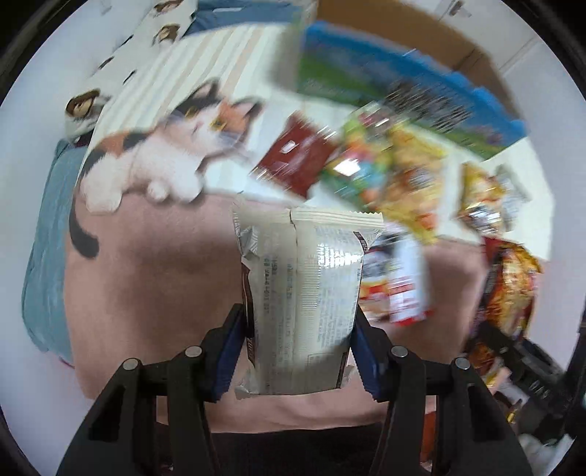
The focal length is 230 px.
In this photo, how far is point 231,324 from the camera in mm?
91

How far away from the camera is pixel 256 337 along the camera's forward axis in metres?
0.092

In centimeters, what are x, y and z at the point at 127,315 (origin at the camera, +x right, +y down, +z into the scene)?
(-19.9, 8.0, 20.8)

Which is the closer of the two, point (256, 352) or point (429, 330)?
point (256, 352)

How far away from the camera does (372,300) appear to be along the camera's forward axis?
218mm

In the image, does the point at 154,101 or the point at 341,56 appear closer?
the point at 341,56

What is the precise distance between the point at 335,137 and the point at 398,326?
0.223 m

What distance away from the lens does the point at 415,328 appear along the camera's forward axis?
22.1 centimetres

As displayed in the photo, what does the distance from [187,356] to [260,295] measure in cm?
3.8

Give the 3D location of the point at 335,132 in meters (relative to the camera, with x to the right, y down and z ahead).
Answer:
(0.048, -0.135, 0.235)

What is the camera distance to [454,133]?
0.237 metres

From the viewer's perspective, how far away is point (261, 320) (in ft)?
0.296

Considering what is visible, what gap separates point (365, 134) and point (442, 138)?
139 mm

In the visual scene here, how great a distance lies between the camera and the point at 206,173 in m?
0.229

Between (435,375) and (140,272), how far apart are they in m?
0.278

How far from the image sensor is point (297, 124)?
0.762 ft

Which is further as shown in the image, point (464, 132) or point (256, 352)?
point (464, 132)
